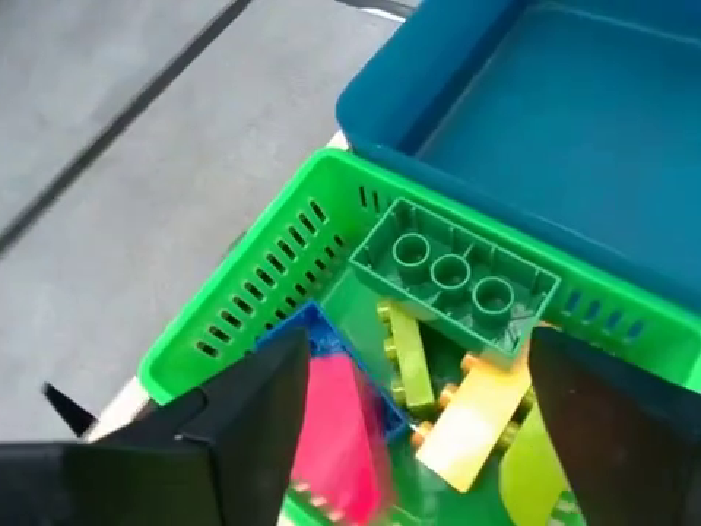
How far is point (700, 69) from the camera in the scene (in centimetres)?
23.1

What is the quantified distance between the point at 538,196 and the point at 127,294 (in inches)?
53.61

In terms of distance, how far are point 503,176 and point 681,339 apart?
119 mm

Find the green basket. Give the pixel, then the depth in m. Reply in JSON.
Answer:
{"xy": [281, 263], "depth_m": 0.198}

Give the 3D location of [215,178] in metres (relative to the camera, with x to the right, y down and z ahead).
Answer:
(-0.409, -0.257, 1.479)

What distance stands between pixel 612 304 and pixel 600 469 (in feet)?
0.271

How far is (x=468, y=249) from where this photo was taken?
16.0 cm

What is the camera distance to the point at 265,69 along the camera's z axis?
1.637 meters

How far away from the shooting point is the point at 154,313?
132.7 centimetres

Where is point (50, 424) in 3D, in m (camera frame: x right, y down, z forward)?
(-0.768, 0.415, 1.258)

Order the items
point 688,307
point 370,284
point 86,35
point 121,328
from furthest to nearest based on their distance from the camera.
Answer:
point 86,35
point 121,328
point 370,284
point 688,307

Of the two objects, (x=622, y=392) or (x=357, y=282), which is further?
(x=357, y=282)

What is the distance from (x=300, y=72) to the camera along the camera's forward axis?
1.589m

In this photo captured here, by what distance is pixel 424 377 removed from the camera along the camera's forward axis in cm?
16.5

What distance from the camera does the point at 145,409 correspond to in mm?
206

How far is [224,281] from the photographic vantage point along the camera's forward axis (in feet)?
0.589

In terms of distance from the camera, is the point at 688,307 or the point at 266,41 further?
the point at 266,41

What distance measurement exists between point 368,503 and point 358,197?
11.7 centimetres

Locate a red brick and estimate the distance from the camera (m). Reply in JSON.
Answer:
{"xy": [339, 440], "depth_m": 0.139}
